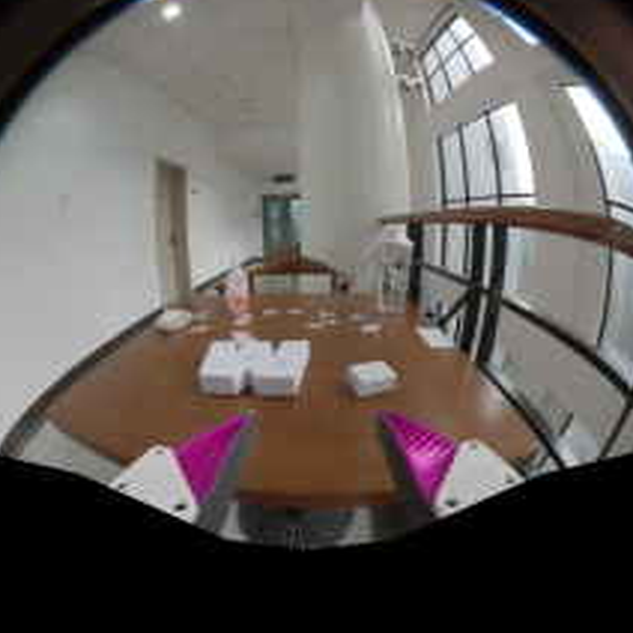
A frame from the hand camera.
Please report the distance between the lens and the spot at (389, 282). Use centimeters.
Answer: 58.8
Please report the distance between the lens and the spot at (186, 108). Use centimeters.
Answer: 267.2
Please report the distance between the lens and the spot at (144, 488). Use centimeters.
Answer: 6.1
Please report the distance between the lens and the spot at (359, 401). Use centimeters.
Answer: 31.7
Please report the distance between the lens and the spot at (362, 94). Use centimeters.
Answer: 129.6
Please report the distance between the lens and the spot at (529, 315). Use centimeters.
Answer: 40.7
